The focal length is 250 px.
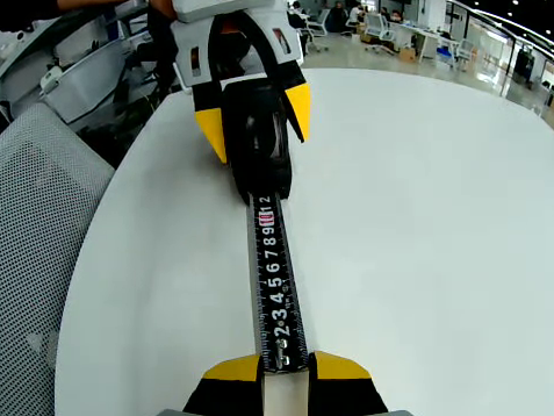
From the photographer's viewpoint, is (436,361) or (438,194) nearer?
(436,361)

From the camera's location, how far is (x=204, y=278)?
15.4cm

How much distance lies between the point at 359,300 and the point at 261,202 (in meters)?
0.096

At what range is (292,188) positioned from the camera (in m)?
0.200

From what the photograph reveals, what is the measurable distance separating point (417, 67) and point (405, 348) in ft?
12.798

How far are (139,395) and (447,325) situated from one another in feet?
0.654

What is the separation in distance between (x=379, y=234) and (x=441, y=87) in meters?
0.461

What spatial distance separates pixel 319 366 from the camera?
0.270 feet

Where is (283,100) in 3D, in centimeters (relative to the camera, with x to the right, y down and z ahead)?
(0.5, -8.9, 19.0)

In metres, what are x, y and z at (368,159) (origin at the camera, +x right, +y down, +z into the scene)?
(0.085, -0.047, 0.217)

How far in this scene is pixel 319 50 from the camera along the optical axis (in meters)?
3.187

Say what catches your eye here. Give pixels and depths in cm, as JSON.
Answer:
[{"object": "partly drawn blade", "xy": [274, 274], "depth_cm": 14.1}, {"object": "black tape measure case", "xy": [258, 145], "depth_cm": 17.5}]

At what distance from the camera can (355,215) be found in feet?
0.577

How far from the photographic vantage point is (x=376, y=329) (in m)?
0.121

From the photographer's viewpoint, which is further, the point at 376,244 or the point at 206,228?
the point at 206,228

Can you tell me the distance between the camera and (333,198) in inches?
7.45

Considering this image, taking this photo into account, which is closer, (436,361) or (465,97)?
(436,361)

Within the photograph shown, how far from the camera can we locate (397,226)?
166 mm
